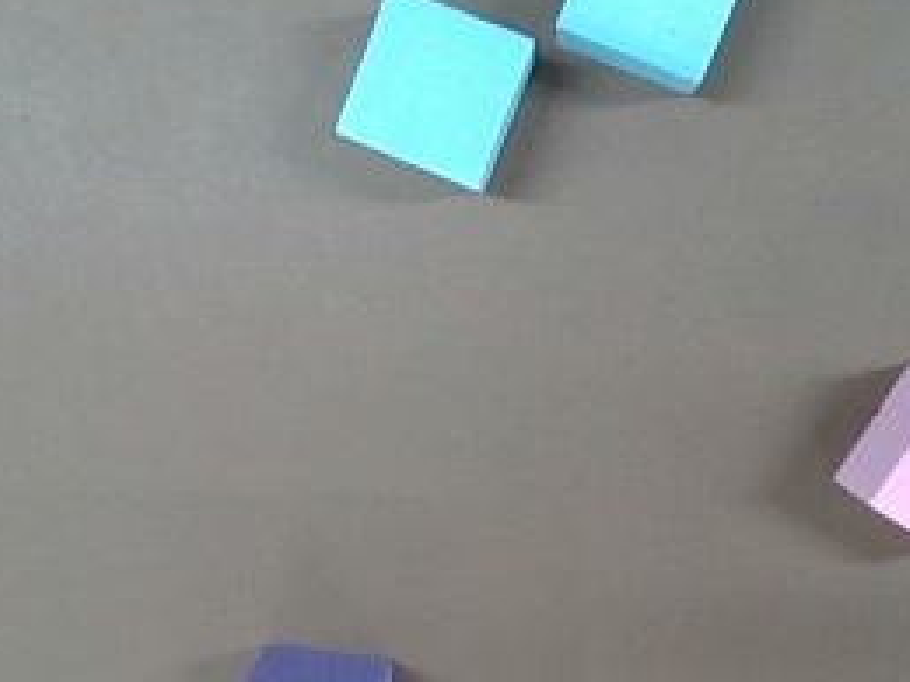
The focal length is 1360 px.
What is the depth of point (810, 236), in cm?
57.6
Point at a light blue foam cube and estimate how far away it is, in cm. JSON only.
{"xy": [442, 75], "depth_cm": 51.6}
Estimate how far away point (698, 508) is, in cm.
60.5
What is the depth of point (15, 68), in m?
0.587
